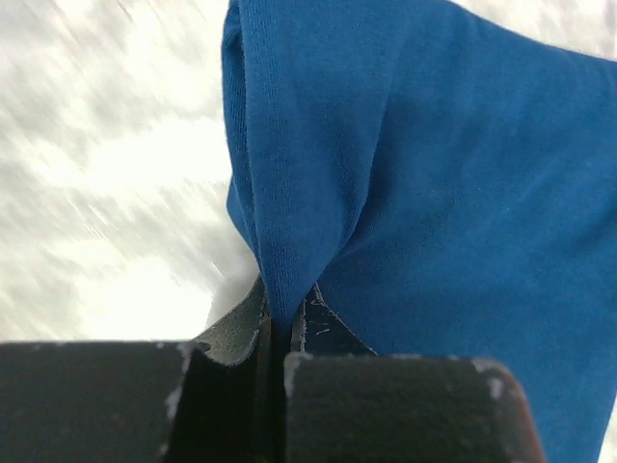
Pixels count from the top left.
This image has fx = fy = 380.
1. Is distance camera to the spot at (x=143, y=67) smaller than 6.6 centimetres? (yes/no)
no
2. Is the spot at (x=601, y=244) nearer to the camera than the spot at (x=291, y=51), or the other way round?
the spot at (x=291, y=51)
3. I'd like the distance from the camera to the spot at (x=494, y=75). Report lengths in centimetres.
16.1 centimetres
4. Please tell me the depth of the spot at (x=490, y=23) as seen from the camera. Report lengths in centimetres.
16.2 centimetres
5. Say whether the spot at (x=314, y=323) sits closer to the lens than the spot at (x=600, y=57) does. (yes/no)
yes
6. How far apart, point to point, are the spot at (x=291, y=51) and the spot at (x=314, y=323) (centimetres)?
9.5 centimetres
